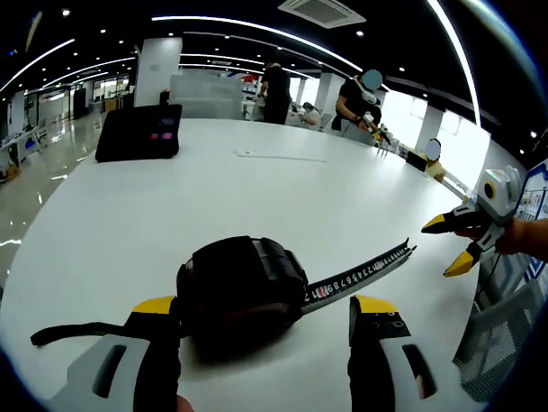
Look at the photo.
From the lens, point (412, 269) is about 9.6 inches away.
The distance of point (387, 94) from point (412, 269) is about 274.3 inches.
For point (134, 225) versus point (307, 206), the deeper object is point (307, 206).
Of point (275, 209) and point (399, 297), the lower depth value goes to point (399, 297).
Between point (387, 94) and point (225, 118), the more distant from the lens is point (387, 94).
